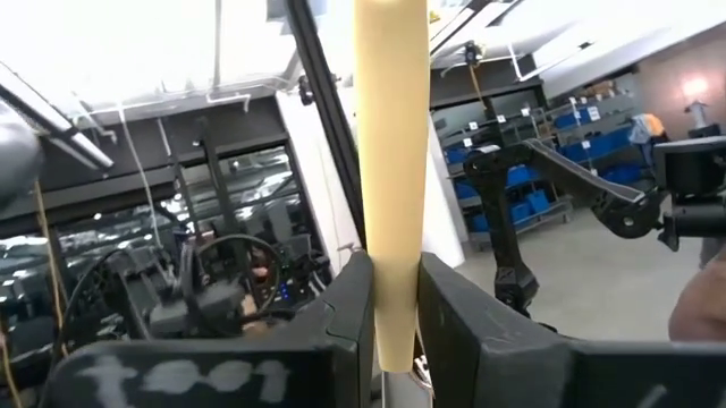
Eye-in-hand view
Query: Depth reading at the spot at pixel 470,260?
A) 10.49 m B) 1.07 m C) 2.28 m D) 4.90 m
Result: D
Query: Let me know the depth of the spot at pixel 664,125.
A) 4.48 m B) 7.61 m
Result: A
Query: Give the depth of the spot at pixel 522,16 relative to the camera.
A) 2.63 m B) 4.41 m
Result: B
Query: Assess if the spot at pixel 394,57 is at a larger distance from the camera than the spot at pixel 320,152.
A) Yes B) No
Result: B
